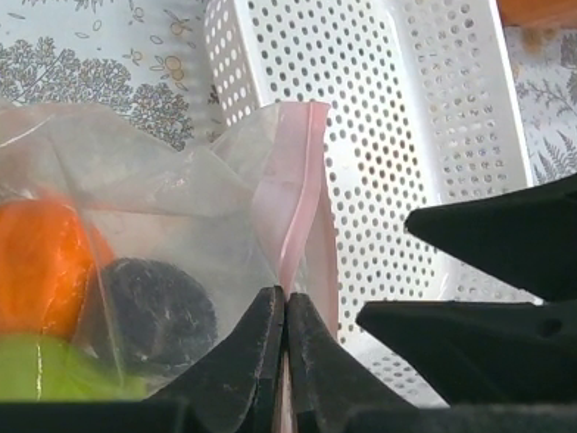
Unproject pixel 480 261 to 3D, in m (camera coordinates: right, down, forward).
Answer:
(0.096, 0.022, 0.286)

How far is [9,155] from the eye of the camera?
286 mm

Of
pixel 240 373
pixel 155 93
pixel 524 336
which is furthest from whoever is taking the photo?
pixel 155 93

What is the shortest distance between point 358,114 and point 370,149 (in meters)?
0.031

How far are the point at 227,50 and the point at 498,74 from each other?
0.232 m

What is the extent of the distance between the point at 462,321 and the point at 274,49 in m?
0.279

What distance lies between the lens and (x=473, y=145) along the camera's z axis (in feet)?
1.613

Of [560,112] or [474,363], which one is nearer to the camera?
[474,363]

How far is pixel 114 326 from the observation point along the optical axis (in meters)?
0.281

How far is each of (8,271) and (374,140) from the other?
311 mm

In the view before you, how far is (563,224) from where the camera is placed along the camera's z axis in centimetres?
25.5

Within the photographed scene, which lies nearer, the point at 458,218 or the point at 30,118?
the point at 458,218

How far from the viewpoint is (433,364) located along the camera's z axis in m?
0.234

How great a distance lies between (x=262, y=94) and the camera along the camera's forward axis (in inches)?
12.70

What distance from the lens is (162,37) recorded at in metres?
0.383

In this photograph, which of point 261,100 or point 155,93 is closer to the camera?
point 261,100

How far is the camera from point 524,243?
270mm

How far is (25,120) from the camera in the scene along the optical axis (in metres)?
0.305

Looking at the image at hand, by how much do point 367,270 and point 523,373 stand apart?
0.269m

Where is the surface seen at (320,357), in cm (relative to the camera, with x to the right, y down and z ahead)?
(0.5, 2.4, 9.7)

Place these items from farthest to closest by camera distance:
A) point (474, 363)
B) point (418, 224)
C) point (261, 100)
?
point (261, 100), point (418, 224), point (474, 363)

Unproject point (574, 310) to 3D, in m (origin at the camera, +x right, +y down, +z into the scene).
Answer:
(0.095, 0.031, 0.190)

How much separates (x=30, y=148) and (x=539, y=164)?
0.534m
